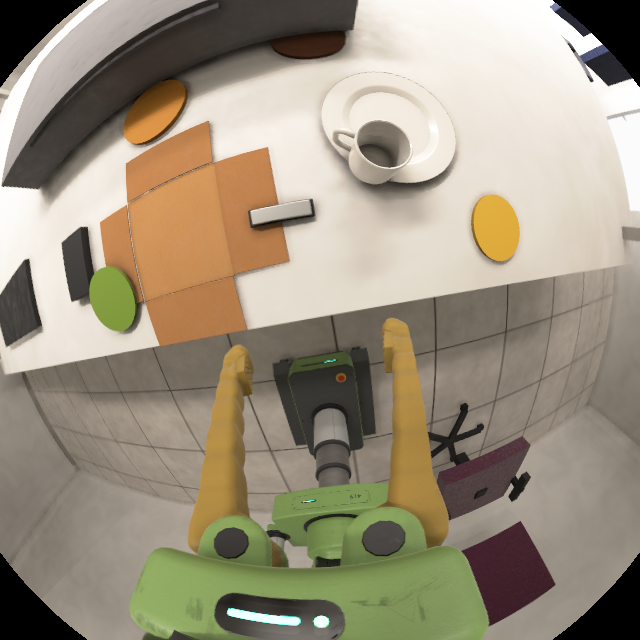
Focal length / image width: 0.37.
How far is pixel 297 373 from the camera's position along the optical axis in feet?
3.63

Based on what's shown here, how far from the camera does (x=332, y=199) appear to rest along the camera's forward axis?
39.7 cm

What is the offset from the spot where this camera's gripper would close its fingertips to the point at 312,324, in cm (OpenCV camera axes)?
(-3.7, 0.4, 111.1)

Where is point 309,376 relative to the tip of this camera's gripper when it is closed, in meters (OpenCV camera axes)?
(-0.047, 0.248, 0.937)

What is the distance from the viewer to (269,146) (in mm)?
364

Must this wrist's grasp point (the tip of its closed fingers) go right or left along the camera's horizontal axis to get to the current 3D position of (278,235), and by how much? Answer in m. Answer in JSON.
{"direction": "left", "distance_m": 0.073}

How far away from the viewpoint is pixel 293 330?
129.2 centimetres

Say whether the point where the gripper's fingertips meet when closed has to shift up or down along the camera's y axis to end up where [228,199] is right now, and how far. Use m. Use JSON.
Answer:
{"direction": "up", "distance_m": 0.247}

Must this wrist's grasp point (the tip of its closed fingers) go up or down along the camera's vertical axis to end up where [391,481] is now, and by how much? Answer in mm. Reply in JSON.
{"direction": "down", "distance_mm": 24}

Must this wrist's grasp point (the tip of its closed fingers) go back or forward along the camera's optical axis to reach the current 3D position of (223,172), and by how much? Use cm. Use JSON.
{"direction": "forward", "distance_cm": 19.8}

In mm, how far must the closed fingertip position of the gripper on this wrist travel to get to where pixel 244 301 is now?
316

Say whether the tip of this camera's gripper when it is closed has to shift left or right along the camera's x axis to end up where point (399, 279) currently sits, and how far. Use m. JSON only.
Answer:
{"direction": "right", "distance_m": 0.157}

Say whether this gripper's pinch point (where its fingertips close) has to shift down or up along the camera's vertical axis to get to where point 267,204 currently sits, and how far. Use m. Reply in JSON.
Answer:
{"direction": "up", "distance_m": 0.232}

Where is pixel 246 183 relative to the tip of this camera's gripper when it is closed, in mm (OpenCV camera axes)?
(-134, -275, 208)

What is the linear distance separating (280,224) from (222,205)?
0.12m

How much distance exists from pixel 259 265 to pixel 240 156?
0.22 metres

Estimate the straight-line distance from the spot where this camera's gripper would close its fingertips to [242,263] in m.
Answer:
0.31

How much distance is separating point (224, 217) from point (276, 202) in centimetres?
10.3

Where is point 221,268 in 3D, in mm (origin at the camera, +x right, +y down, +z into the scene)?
(-190, -99, 426)

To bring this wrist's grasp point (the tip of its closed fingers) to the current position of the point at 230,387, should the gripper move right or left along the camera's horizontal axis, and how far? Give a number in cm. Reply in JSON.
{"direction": "left", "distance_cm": 4.5}
